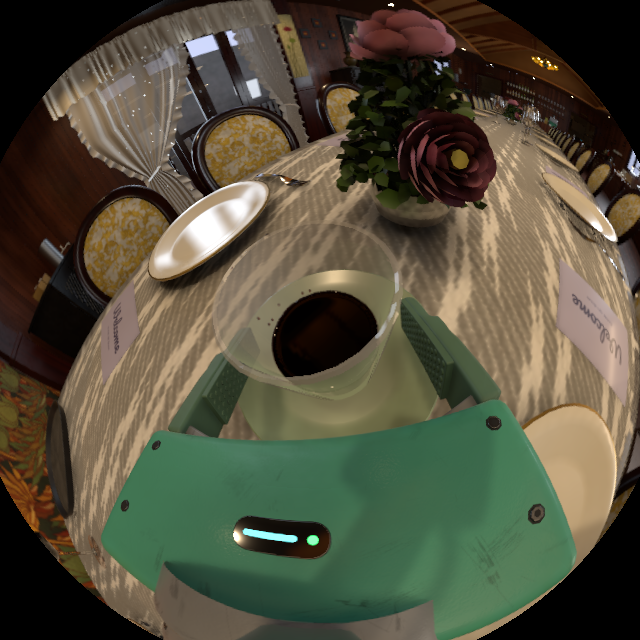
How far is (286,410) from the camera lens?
0.509 feet

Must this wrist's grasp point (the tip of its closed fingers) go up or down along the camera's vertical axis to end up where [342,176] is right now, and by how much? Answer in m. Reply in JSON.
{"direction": "up", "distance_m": 0.153}

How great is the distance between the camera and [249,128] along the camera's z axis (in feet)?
1.902

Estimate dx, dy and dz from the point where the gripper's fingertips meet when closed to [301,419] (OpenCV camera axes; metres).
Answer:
(-0.018, 0.070, 0.004)

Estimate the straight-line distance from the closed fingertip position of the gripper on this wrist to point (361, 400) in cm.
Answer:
6.0

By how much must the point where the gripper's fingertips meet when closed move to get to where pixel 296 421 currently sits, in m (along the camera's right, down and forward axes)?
(-0.021, 0.072, 0.003)

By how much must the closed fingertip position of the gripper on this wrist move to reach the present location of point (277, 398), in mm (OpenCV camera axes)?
(-37, 57, 15)

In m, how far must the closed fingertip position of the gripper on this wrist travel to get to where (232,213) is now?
0.311

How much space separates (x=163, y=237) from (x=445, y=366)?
1.665 feet

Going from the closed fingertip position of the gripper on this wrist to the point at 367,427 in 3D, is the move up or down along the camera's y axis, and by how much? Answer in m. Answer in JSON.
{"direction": "down", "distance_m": 0.071}

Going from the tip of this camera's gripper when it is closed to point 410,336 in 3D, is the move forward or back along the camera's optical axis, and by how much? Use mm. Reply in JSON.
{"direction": "back", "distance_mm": 24}

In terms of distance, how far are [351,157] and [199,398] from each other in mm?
256

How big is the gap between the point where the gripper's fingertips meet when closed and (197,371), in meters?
0.154

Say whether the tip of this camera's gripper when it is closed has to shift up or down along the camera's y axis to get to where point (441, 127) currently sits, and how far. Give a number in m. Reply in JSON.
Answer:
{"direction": "up", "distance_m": 0.136}

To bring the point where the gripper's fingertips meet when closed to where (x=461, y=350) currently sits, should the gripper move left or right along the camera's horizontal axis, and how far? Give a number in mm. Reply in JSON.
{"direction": "right", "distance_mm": 55}

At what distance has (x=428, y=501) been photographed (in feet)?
0.082

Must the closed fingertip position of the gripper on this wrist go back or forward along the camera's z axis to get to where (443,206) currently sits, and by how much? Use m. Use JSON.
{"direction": "forward", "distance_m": 0.039}

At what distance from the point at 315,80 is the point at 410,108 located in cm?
368.2

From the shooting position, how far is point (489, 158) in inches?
3.35

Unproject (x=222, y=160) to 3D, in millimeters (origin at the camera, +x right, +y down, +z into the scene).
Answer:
(-366, -599, 591)
